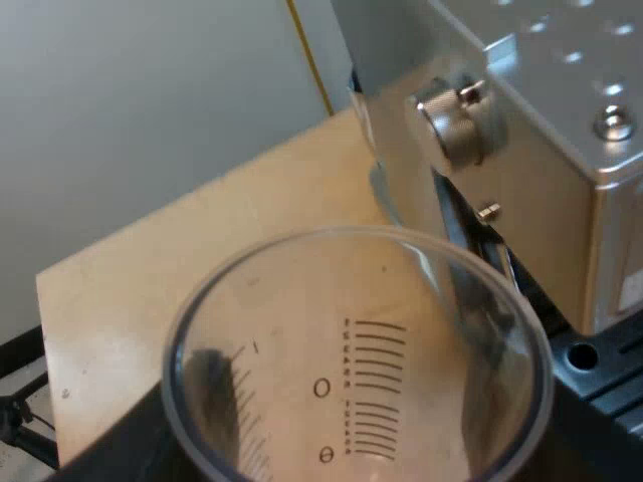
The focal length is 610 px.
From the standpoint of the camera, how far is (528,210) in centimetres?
22.3

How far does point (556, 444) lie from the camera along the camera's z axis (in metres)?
0.079

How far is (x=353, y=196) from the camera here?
1.979ft

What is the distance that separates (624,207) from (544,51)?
5.4 cm

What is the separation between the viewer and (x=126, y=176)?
1.148 m

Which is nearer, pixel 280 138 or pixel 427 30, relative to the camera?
pixel 427 30

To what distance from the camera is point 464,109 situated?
233 mm

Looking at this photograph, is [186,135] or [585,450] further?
[186,135]

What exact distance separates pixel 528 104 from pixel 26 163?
104.5 cm

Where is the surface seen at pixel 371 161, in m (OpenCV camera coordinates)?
(0.042, -0.097, 0.621)

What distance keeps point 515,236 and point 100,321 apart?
472 mm

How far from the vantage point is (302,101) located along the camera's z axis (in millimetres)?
1178

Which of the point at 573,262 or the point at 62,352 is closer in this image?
the point at 573,262

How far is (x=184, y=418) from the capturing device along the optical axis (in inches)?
3.53

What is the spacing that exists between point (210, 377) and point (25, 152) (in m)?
1.072

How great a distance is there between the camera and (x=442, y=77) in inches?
9.53

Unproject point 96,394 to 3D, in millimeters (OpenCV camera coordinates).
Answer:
(-213, 126, 561)

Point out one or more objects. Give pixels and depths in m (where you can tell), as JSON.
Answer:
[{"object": "clear measuring glass", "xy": [352, 402]}, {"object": "side knob", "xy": [452, 121], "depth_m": 0.238}, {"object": "espresso machine", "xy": [543, 181], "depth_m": 0.197}]
